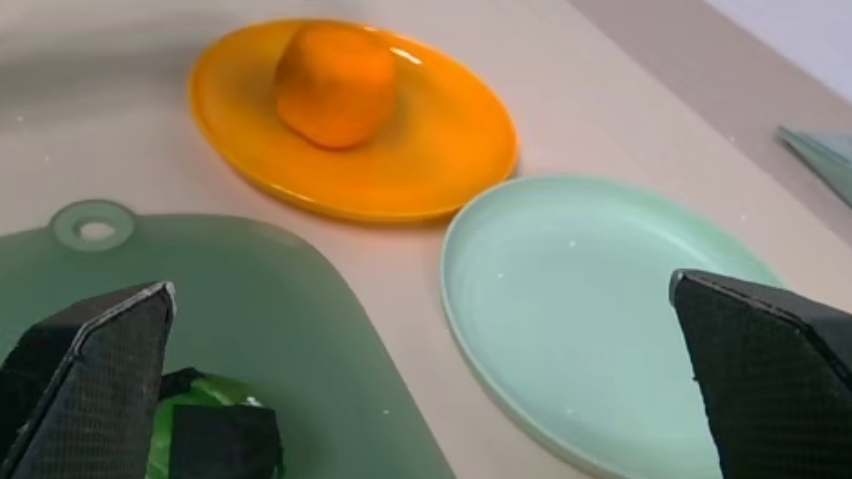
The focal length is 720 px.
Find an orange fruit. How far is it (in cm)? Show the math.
Pixel: (339, 86)
Opposite edges: (336, 22), (336, 149)
Span in pixels = 149 - 22 = 127 px
Actual span ≈ 7.2 cm
Distance = focal length · actual span / span in pixels = 720 · 7.2 / 127 = 40.8 cm
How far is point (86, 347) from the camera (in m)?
0.073
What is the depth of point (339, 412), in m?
0.293
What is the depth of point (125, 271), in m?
0.324
